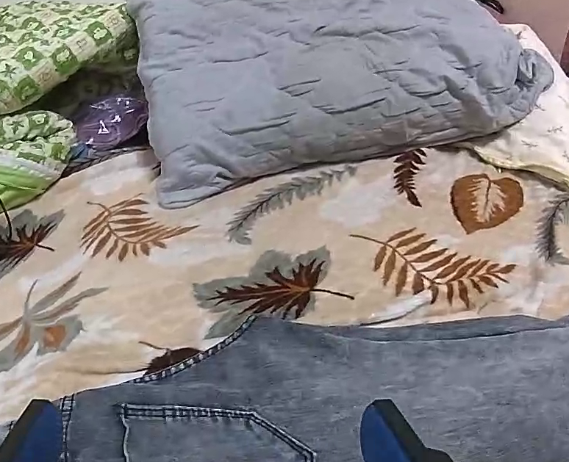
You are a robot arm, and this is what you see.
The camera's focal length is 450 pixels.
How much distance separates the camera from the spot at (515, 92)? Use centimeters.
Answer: I'd say 62.2 cm.
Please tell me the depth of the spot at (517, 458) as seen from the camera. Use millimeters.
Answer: Maybe 267 mm.
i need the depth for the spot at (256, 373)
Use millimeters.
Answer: Its depth is about 342 mm.
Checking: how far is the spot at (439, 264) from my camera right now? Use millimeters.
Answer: I'd say 475 mm.
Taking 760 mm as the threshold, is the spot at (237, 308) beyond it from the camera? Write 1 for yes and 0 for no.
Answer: 0
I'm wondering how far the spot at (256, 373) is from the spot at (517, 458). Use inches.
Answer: Roughly 8.5 in in a straight line.
